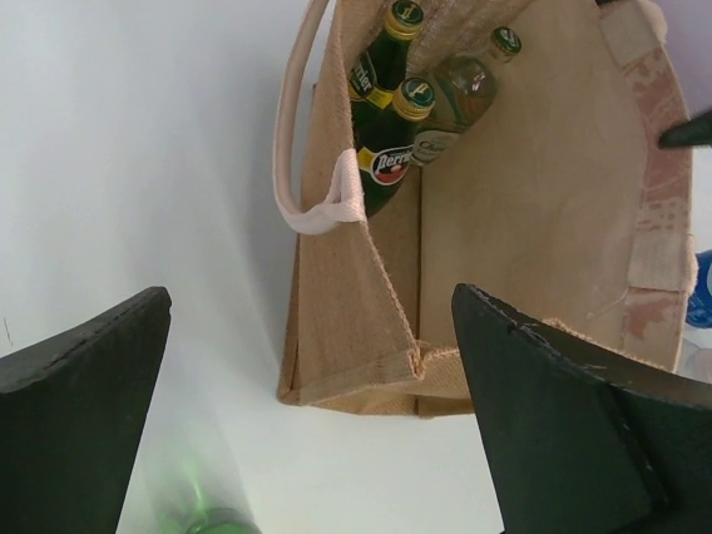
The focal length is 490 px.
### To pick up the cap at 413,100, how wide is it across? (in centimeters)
2.8

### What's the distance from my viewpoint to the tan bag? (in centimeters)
37.9

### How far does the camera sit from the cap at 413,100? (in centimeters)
33.6

